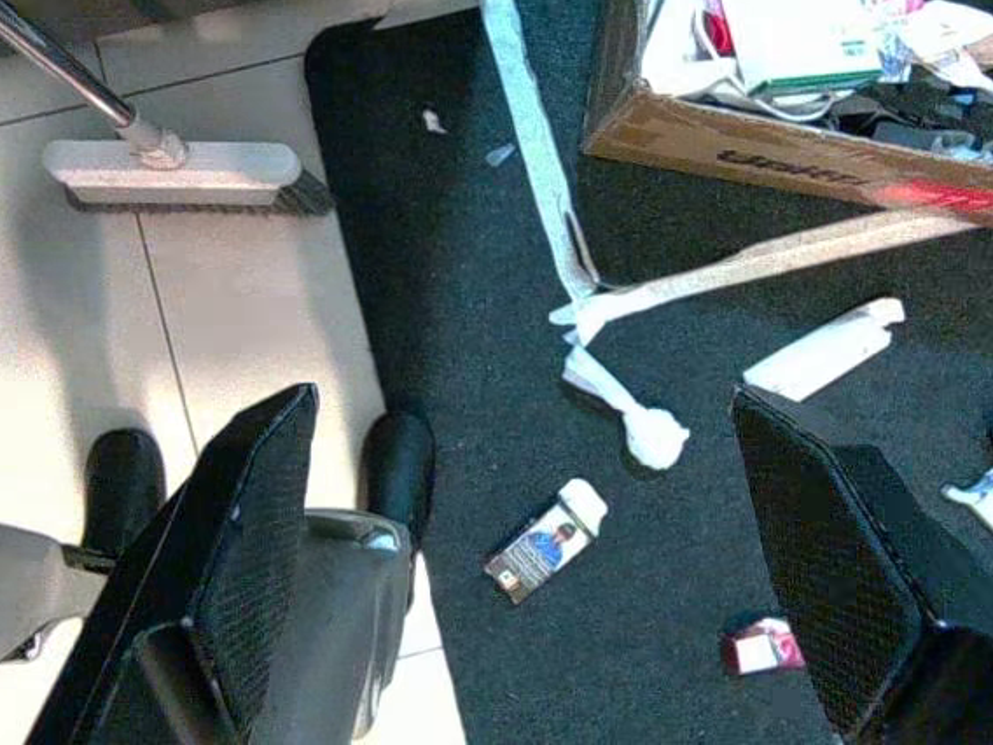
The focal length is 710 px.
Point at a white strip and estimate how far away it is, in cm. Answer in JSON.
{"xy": [497, 2], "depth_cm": 65.5}
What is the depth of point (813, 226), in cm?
66.7
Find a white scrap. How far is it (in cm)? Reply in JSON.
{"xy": [808, 364], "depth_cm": 64.9}
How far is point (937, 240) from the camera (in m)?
0.673
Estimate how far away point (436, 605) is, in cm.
67.2
